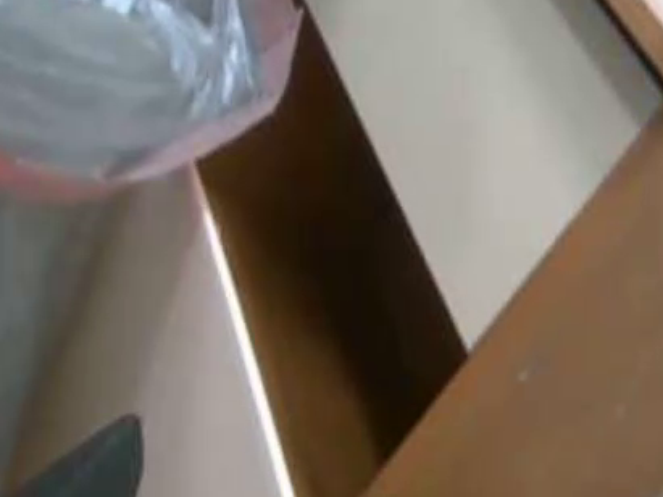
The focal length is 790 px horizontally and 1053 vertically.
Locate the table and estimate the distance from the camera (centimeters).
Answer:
[596, 367], 47.5 centimeters

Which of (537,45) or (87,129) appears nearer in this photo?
(87,129)

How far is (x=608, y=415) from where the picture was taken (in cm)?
52.5

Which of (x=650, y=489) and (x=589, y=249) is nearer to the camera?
(x=589, y=249)

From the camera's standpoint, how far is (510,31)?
1.478 ft

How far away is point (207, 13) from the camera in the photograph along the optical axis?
0.358 meters

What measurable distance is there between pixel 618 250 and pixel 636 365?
112 mm

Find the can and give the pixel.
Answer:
[157, 400]

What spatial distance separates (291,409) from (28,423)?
0.286m

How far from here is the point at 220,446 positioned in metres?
0.297

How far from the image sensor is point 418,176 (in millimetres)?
486

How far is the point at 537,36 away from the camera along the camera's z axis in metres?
0.435

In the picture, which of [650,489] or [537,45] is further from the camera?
[650,489]

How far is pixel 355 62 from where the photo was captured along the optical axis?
54.5 centimetres

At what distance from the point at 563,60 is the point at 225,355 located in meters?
0.228

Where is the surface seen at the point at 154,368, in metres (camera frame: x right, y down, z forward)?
(-0.076, 0.039, 0.341)

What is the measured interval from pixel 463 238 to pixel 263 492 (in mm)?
217

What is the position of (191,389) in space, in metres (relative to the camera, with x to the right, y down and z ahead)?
(-0.056, 0.043, 0.318)

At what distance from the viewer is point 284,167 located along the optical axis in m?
0.814
